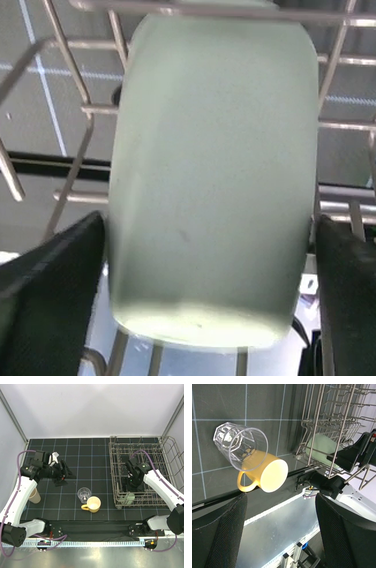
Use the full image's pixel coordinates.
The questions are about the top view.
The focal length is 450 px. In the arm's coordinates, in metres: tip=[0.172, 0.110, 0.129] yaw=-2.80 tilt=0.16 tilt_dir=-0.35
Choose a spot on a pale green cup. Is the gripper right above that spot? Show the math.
Pale green cup: pixel (210, 168)
Spot straight below the gripper: (209, 222)
Error right in the picture: about 0.001 m
Error up in the picture: about 0.029 m
Picture right, in the arm's axes = (cos(yaw), sin(yaw)) = (cos(-2.80), sin(-2.80)) = (-0.942, -0.335)
Picture up, in the arm's axes = (-sin(yaw), cos(yaw)) = (0.335, -0.942)
Move = error right * picture right + error up * picture up = 0.001 * (-0.942, -0.335) + 0.029 * (0.335, -0.942) = (0.009, -0.028) m
Goal = tip + move = (0.172, 0.110) + (0.009, -0.028) = (0.181, 0.082) m
Distance to move = sqrt(0.009^2 + (-0.028)^2) = 0.029 m
Lined up (within 0.02 m)? 0.029 >= 0.02, so no
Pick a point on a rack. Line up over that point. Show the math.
Rack: pixel (192, 4)
Spot straight below the gripper: (209, 222)
Error right in the picture: about -0.011 m
Error up in the picture: about 0.056 m
Picture right, in the arm's axes = (cos(yaw), sin(yaw)) = (cos(-2.80), sin(-2.80)) = (-0.942, -0.335)
Picture up, in the arm's axes = (-sin(yaw), cos(yaw)) = (0.335, -0.942)
Move = error right * picture right + error up * picture up = -0.011 * (-0.942, -0.335) + 0.056 * (0.335, -0.942) = (0.029, -0.049) m
Goal = tip + move = (0.172, 0.110) + (0.029, -0.049) = (0.201, 0.061) m
Distance to move = sqrt(0.029^2 + (-0.049)^2) = 0.057 m
Already lined up (within 0.02 m)? 0.057 >= 0.02, so no
